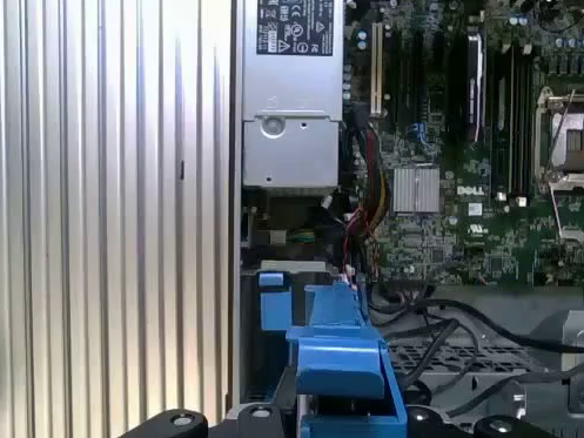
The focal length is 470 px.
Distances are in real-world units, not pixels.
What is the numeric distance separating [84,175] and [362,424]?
0.435 m

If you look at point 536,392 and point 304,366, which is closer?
point 304,366

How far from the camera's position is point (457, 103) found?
0.412 meters

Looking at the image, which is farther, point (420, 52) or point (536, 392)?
point (420, 52)

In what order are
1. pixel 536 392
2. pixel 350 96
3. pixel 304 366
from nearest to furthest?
pixel 304 366 < pixel 536 392 < pixel 350 96

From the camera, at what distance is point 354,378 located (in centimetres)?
10.2

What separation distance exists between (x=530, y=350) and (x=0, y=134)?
547 mm

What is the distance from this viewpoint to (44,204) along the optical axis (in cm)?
46.3

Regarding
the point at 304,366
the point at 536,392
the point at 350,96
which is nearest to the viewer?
the point at 304,366

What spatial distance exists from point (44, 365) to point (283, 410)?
0.437 meters

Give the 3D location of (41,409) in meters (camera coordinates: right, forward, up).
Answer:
(-0.250, 0.453, -0.190)

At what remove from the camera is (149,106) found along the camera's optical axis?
46.6 cm

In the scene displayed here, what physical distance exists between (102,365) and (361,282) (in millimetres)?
270

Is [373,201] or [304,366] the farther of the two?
[373,201]

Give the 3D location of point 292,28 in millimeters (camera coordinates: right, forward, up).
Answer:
(0, 311, 125)

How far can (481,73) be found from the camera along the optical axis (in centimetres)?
39.0

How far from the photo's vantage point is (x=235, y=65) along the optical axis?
0.315m

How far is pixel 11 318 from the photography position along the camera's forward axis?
0.461 m

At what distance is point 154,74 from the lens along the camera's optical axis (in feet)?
1.532

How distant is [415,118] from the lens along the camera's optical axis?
45.4cm

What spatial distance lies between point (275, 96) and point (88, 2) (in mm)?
281

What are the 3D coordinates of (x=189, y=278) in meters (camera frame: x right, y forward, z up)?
(-0.102, 0.462, -0.060)

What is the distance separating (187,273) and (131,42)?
0.235m
